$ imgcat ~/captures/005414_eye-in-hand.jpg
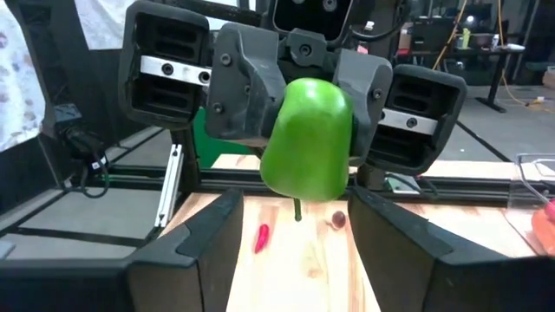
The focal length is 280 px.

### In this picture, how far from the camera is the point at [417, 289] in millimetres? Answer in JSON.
{"estimate_mm": 68}

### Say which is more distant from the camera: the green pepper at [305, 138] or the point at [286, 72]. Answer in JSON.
{"estimate": "point at [286, 72]"}

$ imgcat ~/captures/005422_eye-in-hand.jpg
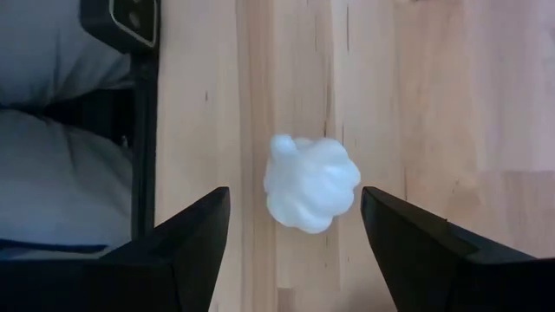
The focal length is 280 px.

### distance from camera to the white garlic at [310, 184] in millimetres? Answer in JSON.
{"estimate_mm": 152}

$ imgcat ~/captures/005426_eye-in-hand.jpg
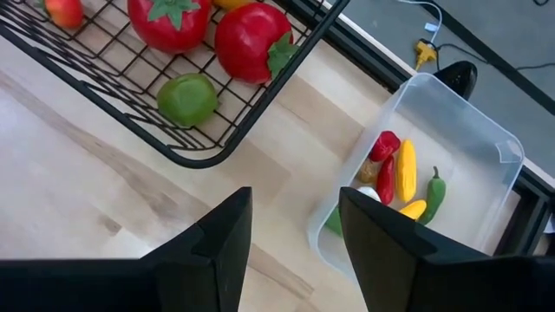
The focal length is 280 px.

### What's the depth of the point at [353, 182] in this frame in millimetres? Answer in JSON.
{"estimate_mm": 281}

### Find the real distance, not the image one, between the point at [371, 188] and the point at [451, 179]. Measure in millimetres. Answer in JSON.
{"estimate_mm": 104}

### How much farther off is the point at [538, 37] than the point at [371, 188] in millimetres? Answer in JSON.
{"estimate_mm": 1283}

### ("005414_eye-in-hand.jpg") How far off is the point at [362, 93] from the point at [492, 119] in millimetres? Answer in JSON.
{"estimate_mm": 4146}

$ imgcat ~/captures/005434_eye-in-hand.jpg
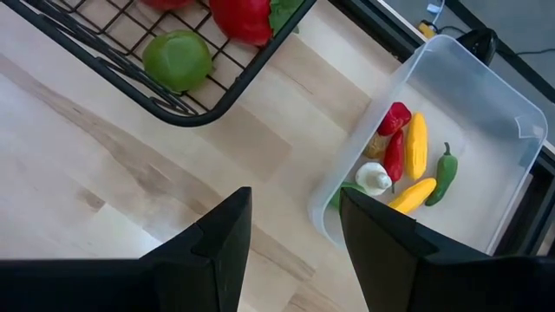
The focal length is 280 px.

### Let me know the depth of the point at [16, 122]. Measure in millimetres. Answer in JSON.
{"estimate_mm": 220}

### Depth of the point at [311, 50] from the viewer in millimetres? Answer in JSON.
{"estimate_mm": 272}

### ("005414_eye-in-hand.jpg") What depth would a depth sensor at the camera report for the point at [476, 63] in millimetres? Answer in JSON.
{"estimate_mm": 3822}

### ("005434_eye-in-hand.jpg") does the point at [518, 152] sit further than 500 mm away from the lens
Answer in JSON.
{"estimate": false}

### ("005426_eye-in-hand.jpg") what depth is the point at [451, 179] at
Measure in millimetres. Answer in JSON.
{"estimate_mm": 309}

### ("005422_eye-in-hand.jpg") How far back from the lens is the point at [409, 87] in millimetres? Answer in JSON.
{"estimate_mm": 194}

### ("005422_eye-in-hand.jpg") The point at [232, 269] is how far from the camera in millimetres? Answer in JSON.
{"estimate_mm": 207}

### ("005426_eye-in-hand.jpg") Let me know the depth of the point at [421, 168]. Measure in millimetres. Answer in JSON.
{"estimate_mm": 305}

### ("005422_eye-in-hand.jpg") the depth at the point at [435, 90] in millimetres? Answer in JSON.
{"estimate_mm": 190}

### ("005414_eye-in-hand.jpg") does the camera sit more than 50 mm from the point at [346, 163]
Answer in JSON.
{"estimate": true}

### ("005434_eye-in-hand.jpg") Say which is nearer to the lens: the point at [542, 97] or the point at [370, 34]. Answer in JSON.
{"estimate": "point at [370, 34]"}

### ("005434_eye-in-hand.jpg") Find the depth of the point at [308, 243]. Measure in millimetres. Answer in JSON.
{"estimate_mm": 251}

